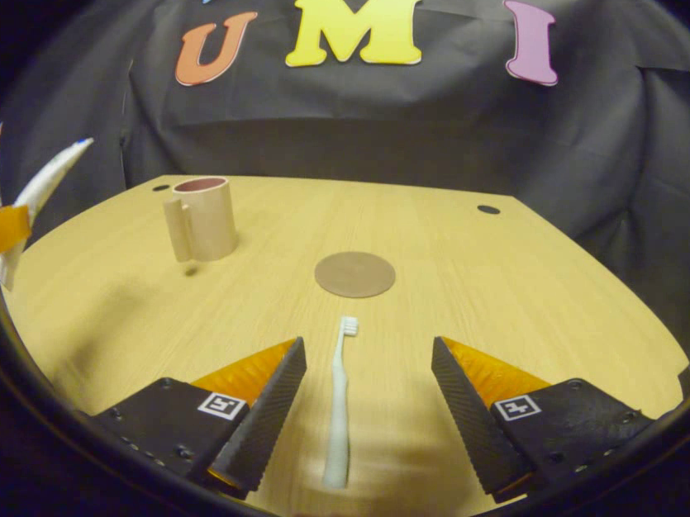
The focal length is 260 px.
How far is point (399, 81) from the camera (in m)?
0.546
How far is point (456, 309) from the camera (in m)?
0.253
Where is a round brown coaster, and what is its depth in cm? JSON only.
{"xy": [354, 274], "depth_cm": 30.2}
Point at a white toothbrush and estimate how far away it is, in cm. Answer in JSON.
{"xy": [339, 401], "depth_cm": 14.1}
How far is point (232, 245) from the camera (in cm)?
32.0
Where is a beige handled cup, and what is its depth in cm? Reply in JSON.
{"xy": [202, 218], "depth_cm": 27.0}
